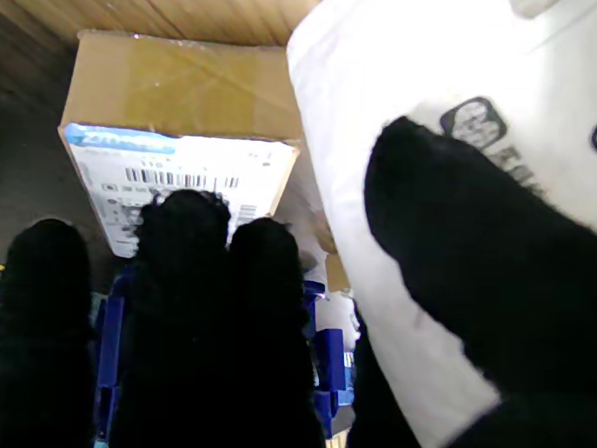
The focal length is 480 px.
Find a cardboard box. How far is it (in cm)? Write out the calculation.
Pixel: (182, 114)
Edge pixels: (62, 139), (293, 161)
Span in pixels = √((293 − 62)² + (161 − 139)²) = 232 px
Physical span ≈ 7.8 cm
Distance from the camera = focal length × physical span ÷ span in pixels = 480 × 7.8 ÷ 232 = 16.1 cm
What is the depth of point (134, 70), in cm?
16.1
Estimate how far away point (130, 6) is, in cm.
15.9
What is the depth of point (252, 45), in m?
0.174
